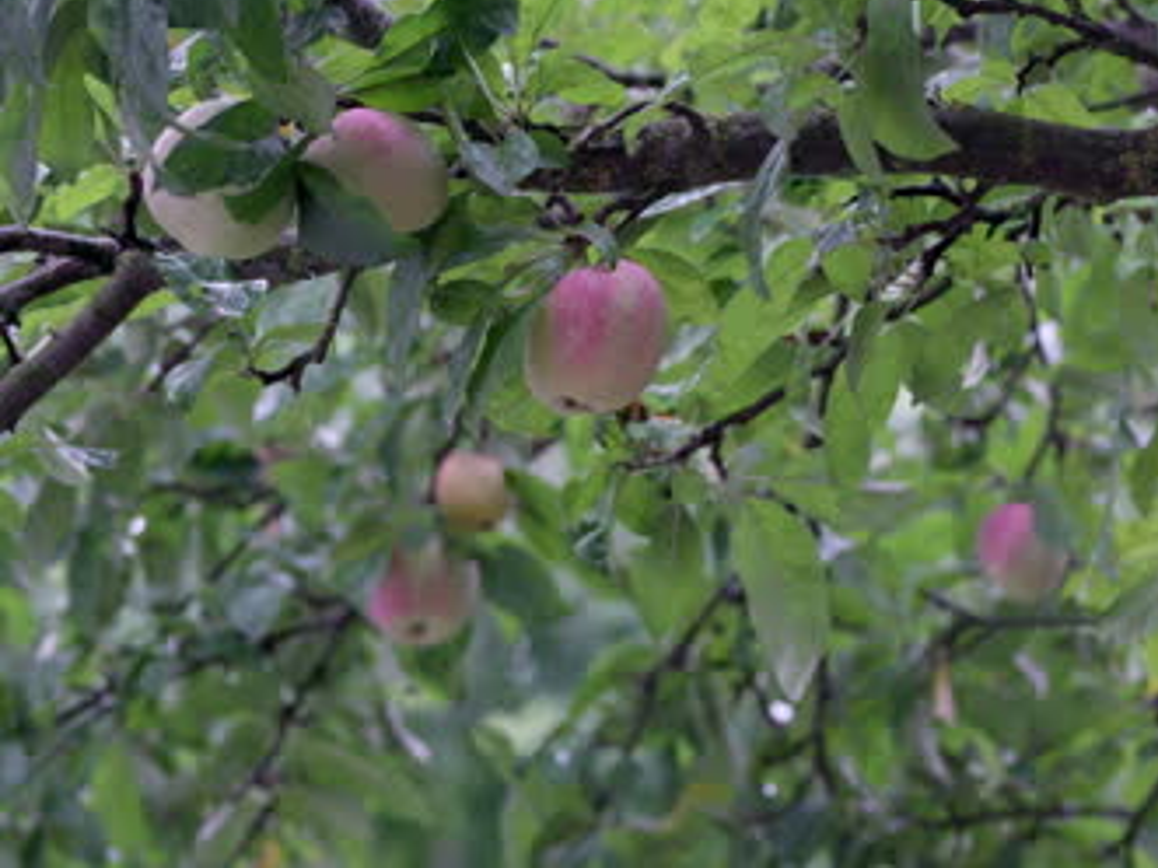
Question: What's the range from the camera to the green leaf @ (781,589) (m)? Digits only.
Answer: 1.47

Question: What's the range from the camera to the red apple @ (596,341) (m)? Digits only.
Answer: 1.25

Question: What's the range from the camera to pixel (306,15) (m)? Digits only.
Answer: 1.20

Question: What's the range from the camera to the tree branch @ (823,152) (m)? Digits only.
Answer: 1.30

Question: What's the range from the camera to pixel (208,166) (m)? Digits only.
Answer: 1.15

